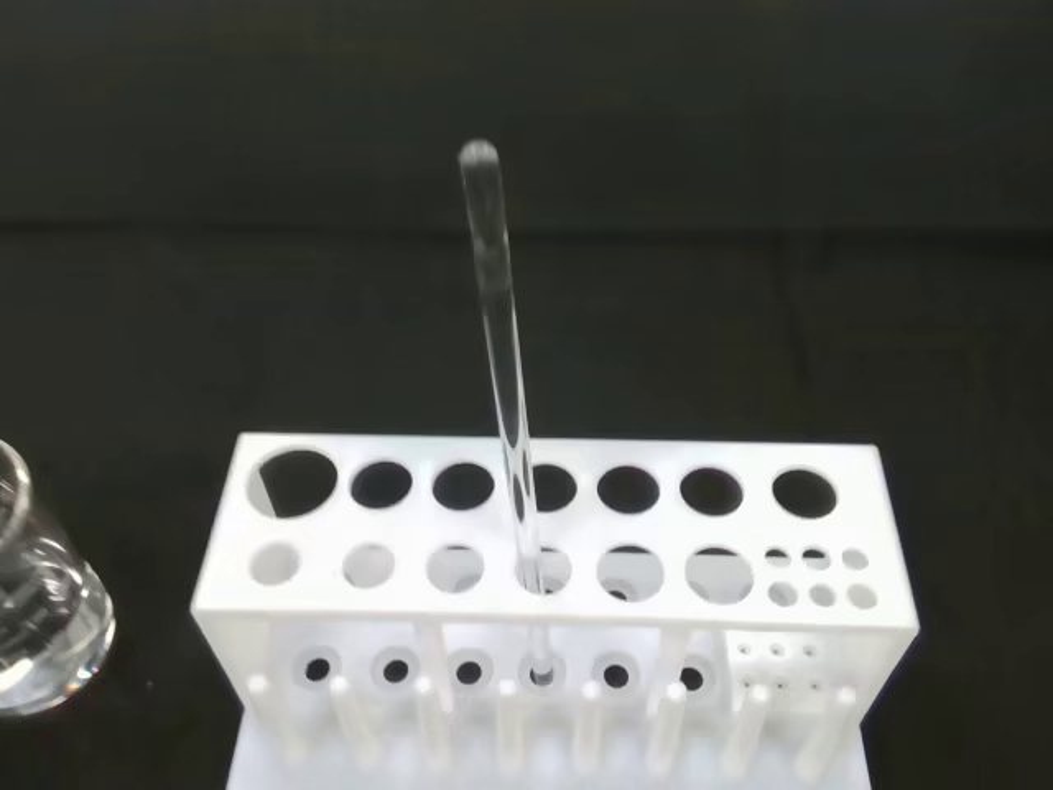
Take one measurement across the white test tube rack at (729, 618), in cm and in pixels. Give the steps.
True size ≈ 22.5 cm
Edges: (193, 612), (915, 612)
Size in pixels = 915 − 193 = 722 px
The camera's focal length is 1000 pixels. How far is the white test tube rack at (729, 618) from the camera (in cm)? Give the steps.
Distance from the camera = focal length × true size / size in pixels = 1000 × 22.5 / 722 = 31.2 cm
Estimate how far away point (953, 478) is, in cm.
45.1
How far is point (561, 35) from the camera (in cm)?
67.8
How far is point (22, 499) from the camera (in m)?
0.333
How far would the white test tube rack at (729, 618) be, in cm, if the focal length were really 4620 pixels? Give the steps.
Distance from the camera = focal length × true size / size in pixels = 4620 × 22.5 / 722 = 144.0 cm
